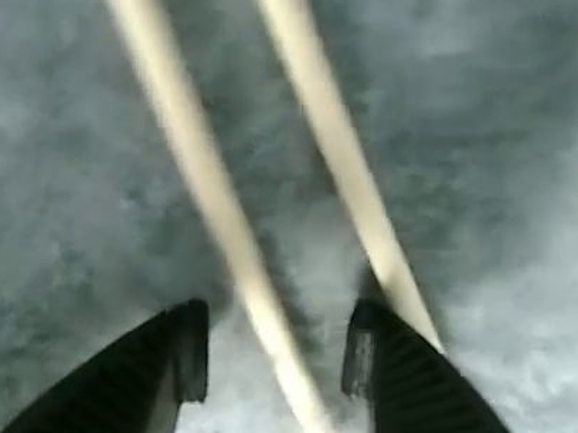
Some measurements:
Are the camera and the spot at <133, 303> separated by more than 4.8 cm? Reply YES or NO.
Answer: YES.
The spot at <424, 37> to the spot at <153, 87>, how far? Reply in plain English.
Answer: About 4.3 cm, straight-line.
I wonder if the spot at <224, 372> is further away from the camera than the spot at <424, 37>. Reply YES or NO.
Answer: YES.
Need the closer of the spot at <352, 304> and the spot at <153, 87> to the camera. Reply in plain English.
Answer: That's the spot at <153, 87>.
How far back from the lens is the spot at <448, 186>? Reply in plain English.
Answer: I'd say 11.0 cm.
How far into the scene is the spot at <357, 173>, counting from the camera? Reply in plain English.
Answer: Maybe 10.7 cm.
